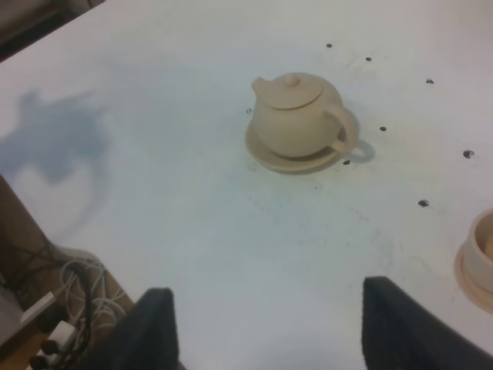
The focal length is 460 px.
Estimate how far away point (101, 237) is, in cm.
46.4
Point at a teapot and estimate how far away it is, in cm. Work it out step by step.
Location: (300, 117)
Edge pixels: (252, 119), (346, 110)
Size in pixels = sqrt((346 - 252)**2 + (119 - 110)**2) = 94 px
Real size ~ 9.2 cm
Depth = focal length * real size / size in pixels = 460 * 9.2 / 94 = 45.0 cm
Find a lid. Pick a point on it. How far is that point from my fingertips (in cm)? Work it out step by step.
Where the fingertips would meet: at (263, 307), depth ~ 12.0 cm
Lid: at (291, 90), depth ~ 43.1 cm
Ahead = object depth - fingertip depth = 43.1 - 12.0 = 31.1 cm
Right of the fingertips ~ 3.8 cm
Down from the fingertips ~ -12.1 cm
Distance = sqrt(ahead**2 + right**2 + down**2) = sqrt(31.1**2 + 3.8**2 + (-12.1)**2) = 33.6 cm
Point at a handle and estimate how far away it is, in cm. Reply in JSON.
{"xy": [336, 111], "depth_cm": 41.2}
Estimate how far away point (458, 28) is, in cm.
57.1
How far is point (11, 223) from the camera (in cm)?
149.0
